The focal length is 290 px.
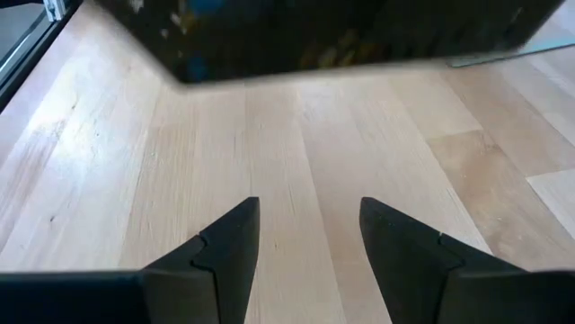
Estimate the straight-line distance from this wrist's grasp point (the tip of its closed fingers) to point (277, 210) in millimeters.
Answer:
101

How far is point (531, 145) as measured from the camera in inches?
8.39

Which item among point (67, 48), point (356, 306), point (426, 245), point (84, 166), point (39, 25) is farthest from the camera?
point (39, 25)

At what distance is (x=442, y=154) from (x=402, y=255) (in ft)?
0.553

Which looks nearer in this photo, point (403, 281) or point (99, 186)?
point (403, 281)

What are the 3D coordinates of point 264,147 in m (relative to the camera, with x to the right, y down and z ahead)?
(-0.018, -0.011, 0.246)

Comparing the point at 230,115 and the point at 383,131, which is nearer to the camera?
the point at 383,131

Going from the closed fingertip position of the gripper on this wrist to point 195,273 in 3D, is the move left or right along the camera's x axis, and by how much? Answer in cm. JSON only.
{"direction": "left", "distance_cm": 2.8}

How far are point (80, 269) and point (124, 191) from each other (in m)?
0.063

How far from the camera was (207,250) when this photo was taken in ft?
0.214

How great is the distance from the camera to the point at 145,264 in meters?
0.195

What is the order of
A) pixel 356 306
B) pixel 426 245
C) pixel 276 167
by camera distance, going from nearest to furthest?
pixel 426 245 → pixel 356 306 → pixel 276 167

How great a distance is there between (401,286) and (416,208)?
0.130 m

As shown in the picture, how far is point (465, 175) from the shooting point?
0.674ft

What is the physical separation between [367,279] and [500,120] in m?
0.172

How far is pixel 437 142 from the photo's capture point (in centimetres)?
22.6

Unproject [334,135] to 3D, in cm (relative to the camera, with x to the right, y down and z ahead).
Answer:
(4.0, -2.1, 24.4)

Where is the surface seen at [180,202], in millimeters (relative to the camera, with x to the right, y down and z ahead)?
(-81, 31, 222)

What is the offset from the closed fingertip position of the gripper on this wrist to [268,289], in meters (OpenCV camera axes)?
(-0.021, 0.058, 0.066)

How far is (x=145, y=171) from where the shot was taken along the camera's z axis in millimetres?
246

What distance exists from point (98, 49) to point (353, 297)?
1.434ft

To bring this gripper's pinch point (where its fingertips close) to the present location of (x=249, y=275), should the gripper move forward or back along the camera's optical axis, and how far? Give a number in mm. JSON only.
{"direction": "back", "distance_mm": 21}

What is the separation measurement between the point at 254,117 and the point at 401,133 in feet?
0.420

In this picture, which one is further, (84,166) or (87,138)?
(87,138)

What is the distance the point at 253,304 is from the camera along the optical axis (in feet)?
0.559

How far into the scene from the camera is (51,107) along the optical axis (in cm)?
32.3

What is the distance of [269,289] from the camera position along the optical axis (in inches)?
6.87
